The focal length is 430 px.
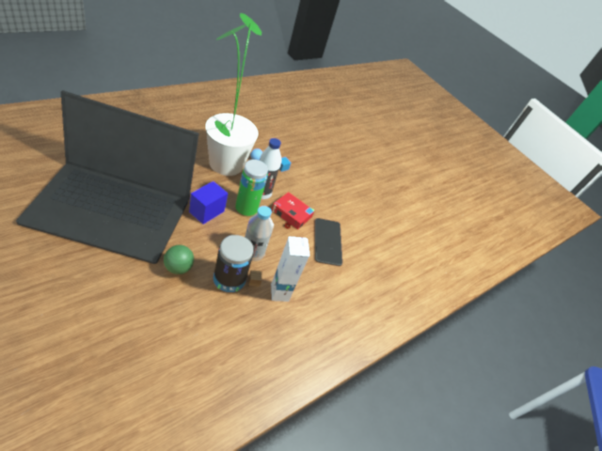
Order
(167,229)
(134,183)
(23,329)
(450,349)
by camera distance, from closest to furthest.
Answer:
(23,329), (167,229), (134,183), (450,349)

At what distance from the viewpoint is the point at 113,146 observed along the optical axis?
1042mm

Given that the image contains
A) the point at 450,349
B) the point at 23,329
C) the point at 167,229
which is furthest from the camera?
the point at 450,349

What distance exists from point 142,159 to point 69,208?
0.664ft

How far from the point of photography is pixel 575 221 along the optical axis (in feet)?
5.008

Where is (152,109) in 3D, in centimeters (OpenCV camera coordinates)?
(-46.1, -36.2, 133.5)

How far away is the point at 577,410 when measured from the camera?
1.887m

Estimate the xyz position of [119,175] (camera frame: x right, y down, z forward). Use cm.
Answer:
(-46.1, -12.8, 109.2)

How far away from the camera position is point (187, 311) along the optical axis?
0.923 meters

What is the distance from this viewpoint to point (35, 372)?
77.1cm

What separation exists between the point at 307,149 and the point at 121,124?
1.943 ft

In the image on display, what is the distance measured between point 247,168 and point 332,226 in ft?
0.979

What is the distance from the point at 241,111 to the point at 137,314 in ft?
2.652

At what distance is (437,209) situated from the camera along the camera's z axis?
1.369 metres

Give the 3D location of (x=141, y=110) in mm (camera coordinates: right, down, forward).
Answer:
(-490, -354, 1318)

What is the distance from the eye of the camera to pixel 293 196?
1197 millimetres

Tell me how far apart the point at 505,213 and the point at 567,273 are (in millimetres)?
1369

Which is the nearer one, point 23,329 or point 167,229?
point 23,329

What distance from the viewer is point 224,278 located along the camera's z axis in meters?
0.937

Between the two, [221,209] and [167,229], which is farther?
[221,209]

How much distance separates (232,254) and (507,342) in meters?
1.673

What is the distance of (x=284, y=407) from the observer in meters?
0.843
